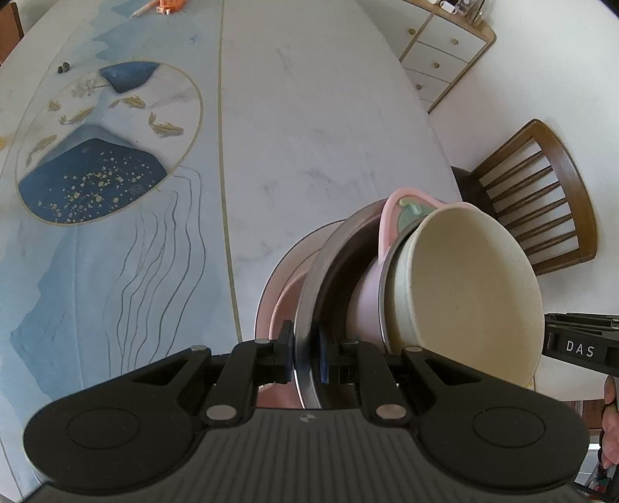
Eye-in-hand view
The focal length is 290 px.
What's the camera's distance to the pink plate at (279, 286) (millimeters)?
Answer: ~204 mm
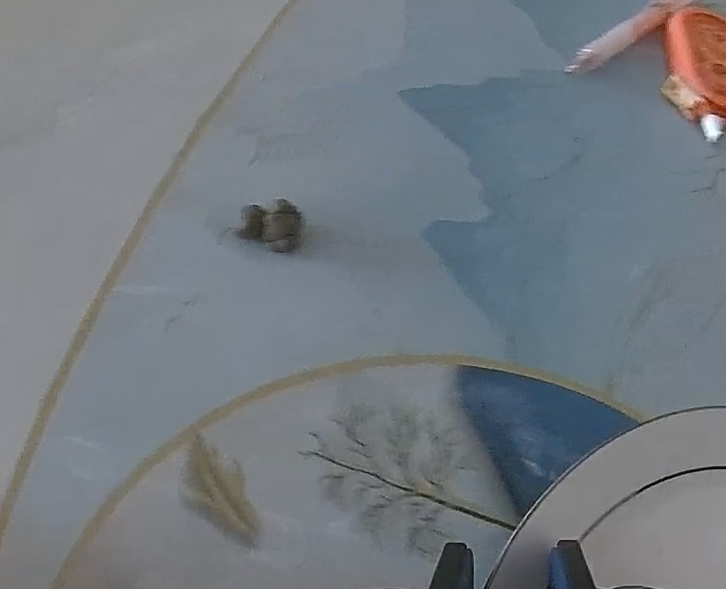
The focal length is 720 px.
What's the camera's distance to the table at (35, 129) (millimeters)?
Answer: ~257 mm
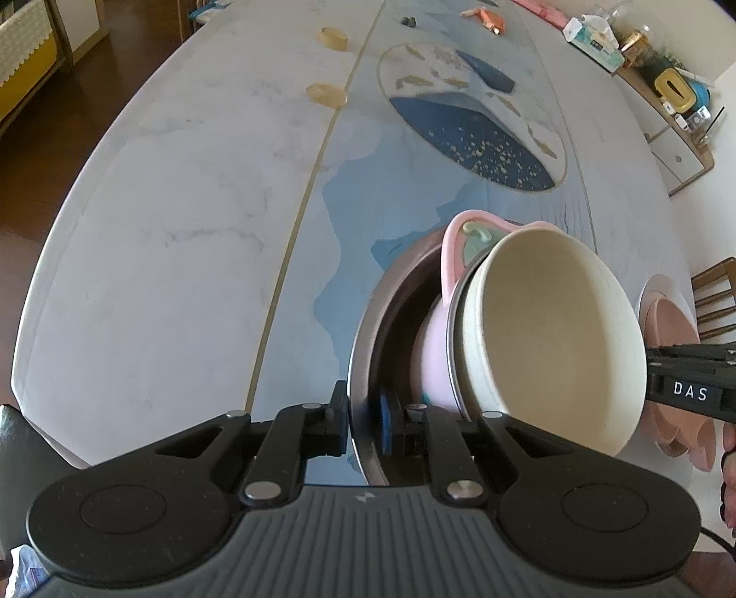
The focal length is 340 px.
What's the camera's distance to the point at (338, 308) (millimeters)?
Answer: ~221 mm
